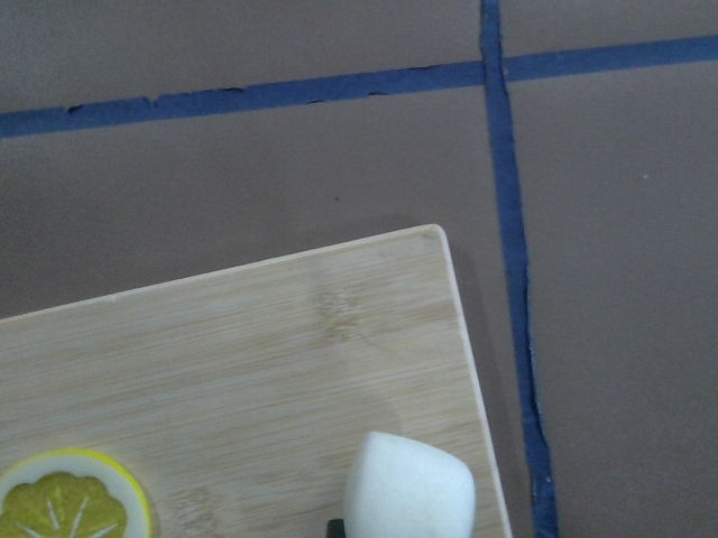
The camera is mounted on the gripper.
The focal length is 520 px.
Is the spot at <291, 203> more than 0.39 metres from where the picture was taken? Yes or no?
no
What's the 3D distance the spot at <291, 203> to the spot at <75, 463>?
approx 0.118 metres
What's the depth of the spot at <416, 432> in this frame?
The spot at <416, 432> sits about 0.182 metres away.
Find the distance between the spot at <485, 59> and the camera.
Estimated at 0.205 metres.
